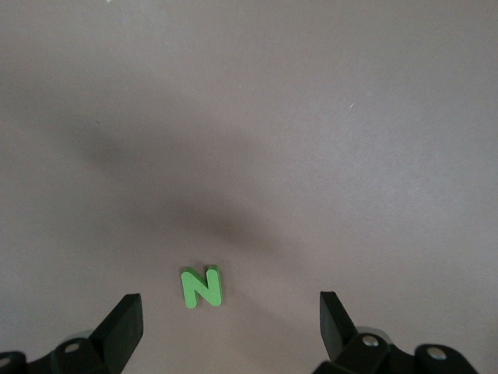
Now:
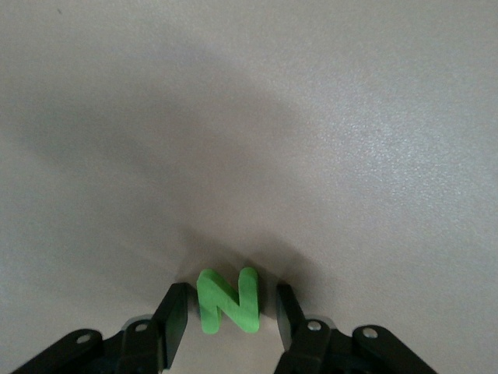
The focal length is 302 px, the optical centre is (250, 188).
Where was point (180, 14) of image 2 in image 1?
[163, 118]
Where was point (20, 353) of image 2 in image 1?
[70, 329]
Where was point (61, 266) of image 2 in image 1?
[96, 270]
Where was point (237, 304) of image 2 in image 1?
[207, 288]
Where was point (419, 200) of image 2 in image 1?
[312, 217]
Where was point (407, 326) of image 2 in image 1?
[316, 297]
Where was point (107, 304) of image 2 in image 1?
[126, 293]
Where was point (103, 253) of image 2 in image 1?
[123, 260]
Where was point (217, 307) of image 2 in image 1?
[194, 290]
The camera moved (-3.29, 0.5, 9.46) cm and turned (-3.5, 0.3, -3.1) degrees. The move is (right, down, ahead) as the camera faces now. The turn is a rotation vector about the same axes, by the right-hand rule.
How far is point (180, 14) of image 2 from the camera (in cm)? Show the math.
In image 1: (163, 118)
Lens distortion: small
Corrected for the turn = (163, 118) rotated by (3.5, -0.3, 3.1) degrees = (164, 93)
Shift in y = 93 − 14 = 79 px
Pixels from centre = 93 − 188 = -95 px
Depth = (focal length × move down − pixels from centre × move ahead) / shift = (302 × 0.5 − (-95) × 9.46) / 79 = (151 − (-898.7)) / 79 = 1049.7 / 79 = 13.3 cm
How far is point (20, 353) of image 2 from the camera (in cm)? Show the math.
In image 1: (70, 329)
Lens distortion: small
Corrected for the turn = (70, 329) rotated by (3.5, -0.3, 3.1) degrees = (66, 298)
Shift in y = 298 − 353 = -55 px
Pixels from centre = 298 − 188 = 110 px
Depth = (focal length × move down − pixels from centre × move ahead) / shift = (302 × 0.5 − 110 × 9.46) / (-55) = (151 − 1040.6) / (-55) = -889.6 / (-55) = 16.2 cm
